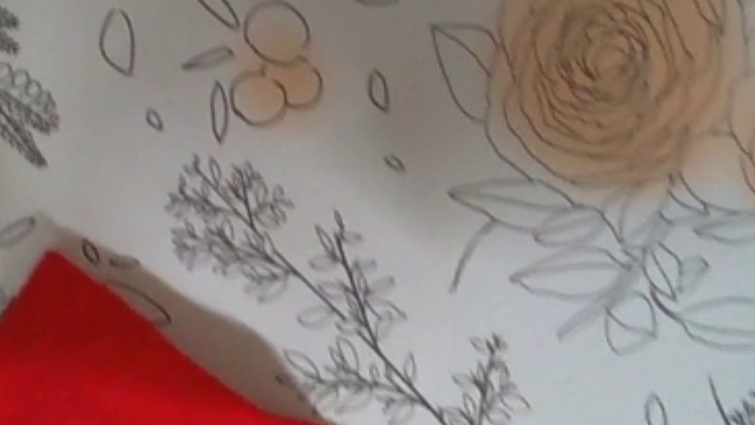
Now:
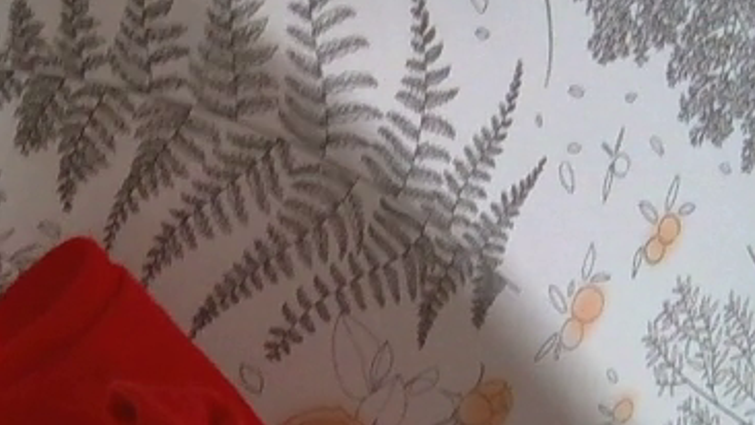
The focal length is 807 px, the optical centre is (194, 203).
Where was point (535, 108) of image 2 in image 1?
out of view
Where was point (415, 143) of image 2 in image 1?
out of view
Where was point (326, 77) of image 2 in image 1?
out of view
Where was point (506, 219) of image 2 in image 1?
out of view
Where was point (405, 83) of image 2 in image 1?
out of view
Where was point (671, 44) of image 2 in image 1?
out of view
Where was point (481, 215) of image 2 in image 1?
out of view
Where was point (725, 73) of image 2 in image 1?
out of view
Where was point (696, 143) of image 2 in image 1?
out of view
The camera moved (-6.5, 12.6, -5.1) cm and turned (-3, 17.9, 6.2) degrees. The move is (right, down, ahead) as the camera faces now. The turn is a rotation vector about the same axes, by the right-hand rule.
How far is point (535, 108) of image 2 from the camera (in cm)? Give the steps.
Same point in image 1: out of view, so can't triangulate
Depth ≈ 21.4 cm
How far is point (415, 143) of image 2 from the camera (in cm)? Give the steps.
Same point in image 1: out of view, so can't triangulate
Depth ≈ 20.1 cm
